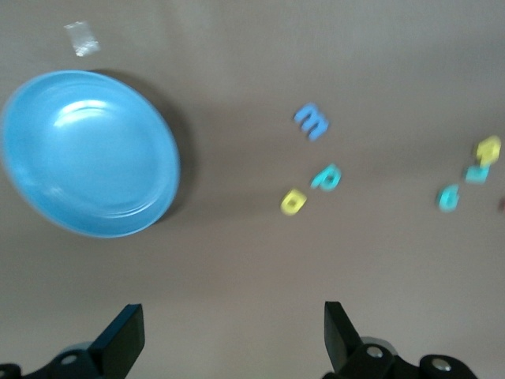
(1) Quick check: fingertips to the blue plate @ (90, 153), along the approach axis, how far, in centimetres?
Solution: approx. 21.0 cm
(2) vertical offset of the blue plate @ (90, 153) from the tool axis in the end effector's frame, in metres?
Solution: up: 0.092 m
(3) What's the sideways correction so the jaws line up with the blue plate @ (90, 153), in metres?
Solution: left: 0.188 m
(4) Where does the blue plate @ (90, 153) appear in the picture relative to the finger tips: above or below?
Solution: above
